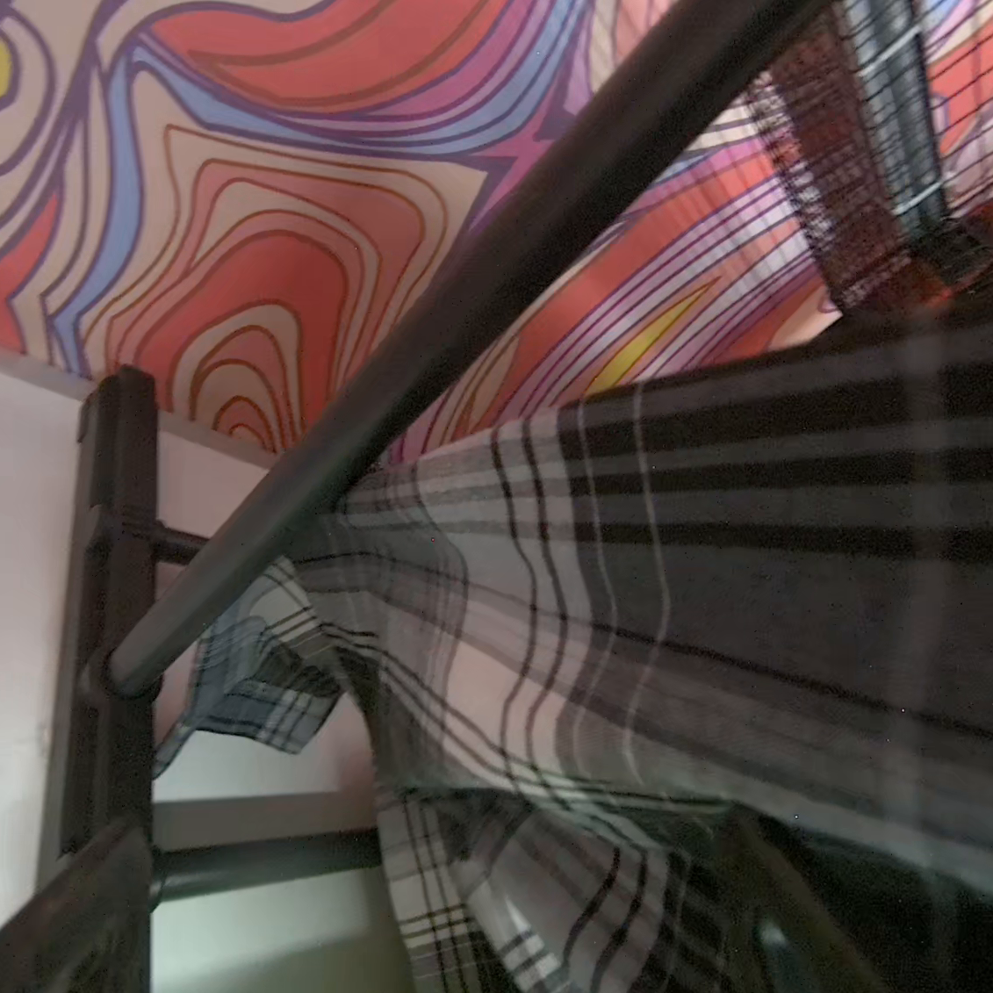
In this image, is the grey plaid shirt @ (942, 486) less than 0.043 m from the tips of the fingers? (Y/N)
N
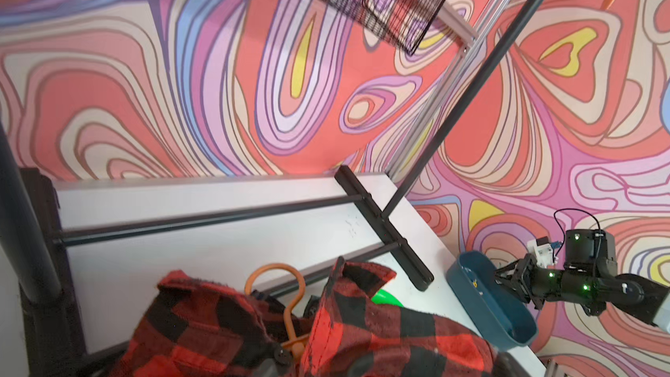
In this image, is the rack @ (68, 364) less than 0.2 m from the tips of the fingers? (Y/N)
N
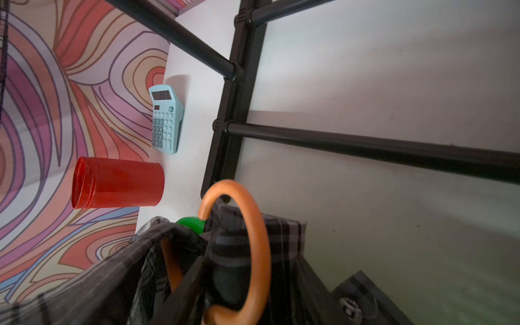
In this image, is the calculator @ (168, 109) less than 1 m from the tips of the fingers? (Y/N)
Y
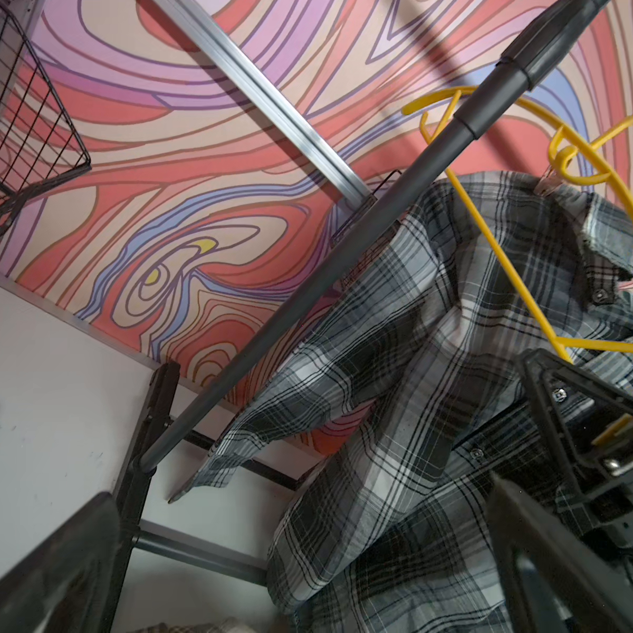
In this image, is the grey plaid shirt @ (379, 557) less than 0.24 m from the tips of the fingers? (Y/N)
N
